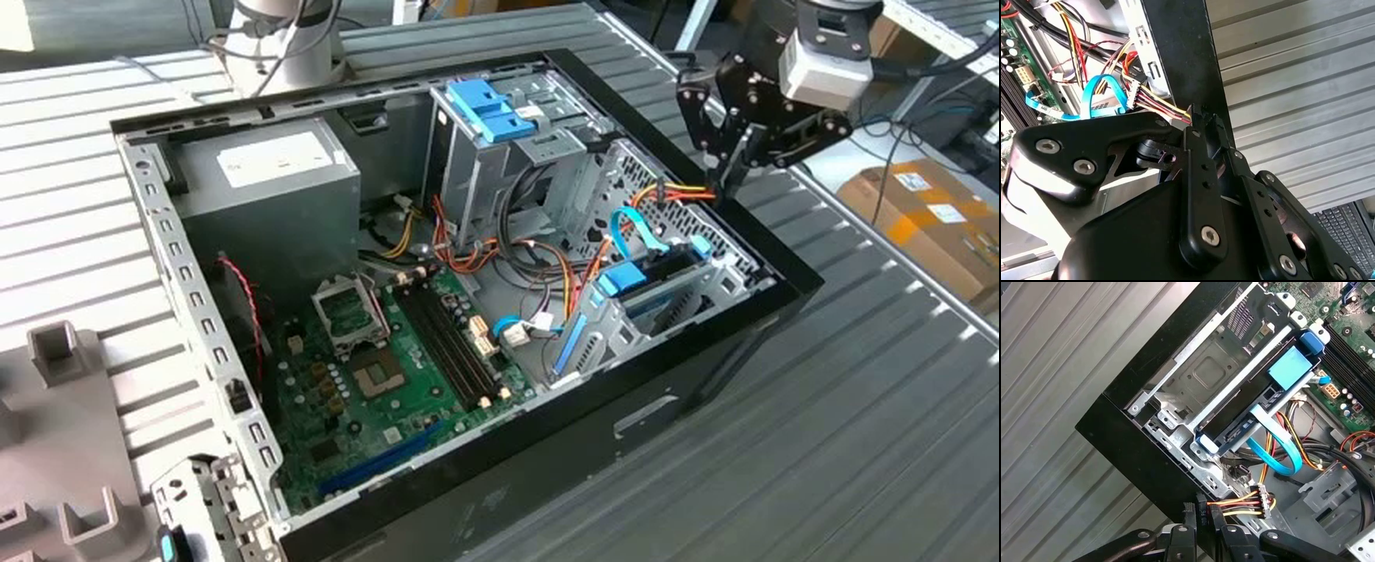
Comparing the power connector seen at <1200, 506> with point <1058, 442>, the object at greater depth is point <1058, 442>.
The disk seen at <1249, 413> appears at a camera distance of 0.180 metres.
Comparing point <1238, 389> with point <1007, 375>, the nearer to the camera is point <1238, 389>.
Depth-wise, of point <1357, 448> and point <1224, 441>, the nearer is point <1224, 441>.
